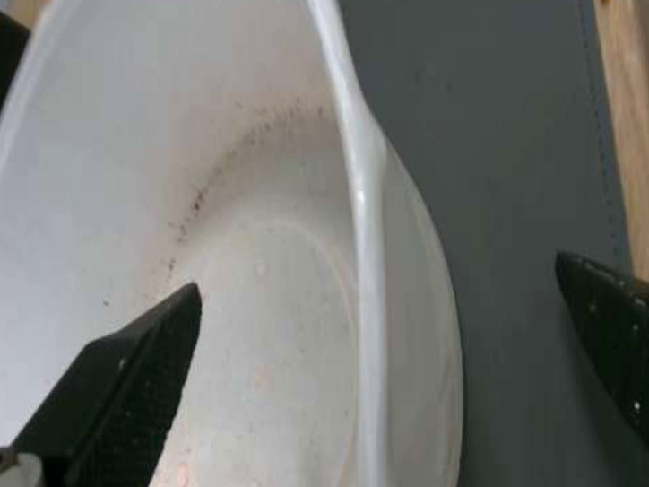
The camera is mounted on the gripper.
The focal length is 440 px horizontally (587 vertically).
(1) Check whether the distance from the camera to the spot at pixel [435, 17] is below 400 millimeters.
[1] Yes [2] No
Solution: [1] Yes
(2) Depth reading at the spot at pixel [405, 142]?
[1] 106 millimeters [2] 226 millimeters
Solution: [2] 226 millimeters
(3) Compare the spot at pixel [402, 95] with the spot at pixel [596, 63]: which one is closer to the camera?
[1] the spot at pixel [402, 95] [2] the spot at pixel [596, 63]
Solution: [2] the spot at pixel [596, 63]
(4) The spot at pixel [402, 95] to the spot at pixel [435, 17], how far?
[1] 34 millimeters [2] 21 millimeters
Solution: [1] 34 millimeters
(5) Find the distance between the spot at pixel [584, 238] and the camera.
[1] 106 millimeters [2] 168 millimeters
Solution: [2] 168 millimeters
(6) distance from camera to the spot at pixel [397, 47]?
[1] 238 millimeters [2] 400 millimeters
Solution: [1] 238 millimeters
